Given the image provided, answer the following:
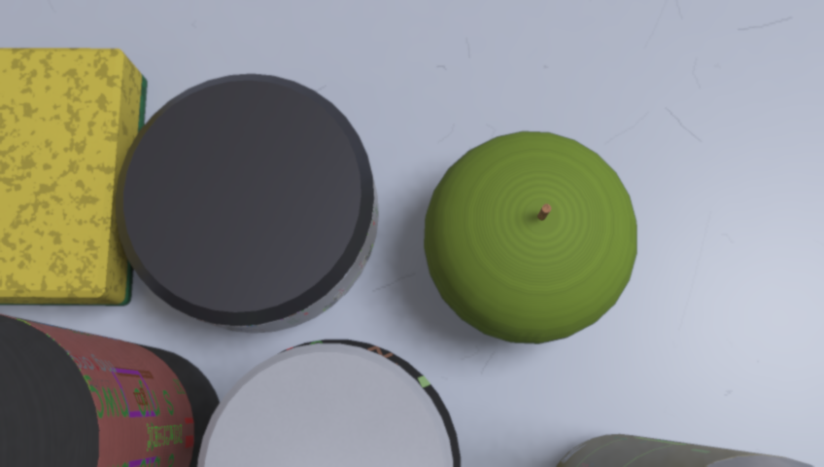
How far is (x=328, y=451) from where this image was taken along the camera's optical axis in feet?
0.61

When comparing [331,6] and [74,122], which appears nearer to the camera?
[74,122]

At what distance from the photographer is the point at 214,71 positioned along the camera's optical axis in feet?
1.05

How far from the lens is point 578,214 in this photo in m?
0.24

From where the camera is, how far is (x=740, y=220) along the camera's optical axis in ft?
1.00

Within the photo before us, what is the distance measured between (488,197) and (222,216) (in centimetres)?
8.7

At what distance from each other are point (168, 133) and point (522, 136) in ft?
0.38

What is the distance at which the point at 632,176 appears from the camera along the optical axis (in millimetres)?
310

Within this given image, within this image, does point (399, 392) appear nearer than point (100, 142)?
Yes

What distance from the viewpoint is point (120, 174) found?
0.28 meters

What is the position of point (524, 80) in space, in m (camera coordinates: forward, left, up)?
(0.318, -0.042, 0.057)

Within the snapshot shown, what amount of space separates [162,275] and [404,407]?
117mm

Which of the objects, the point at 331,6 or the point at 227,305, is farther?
the point at 331,6

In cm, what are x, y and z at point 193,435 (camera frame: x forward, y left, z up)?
(25.5, 6.5, -6.0)

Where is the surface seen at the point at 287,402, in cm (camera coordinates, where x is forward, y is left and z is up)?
(18.7, 2.7, -3.7)

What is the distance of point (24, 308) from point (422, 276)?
0.14 meters

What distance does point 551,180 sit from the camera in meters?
0.25

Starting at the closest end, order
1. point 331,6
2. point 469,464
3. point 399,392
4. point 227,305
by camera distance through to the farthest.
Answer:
point 399,392
point 227,305
point 469,464
point 331,6

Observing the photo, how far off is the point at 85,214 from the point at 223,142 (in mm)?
52

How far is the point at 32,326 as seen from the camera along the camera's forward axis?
7.35 inches

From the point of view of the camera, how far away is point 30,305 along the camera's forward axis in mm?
302

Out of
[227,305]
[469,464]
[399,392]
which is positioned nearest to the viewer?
[399,392]

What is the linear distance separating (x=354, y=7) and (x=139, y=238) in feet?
0.40
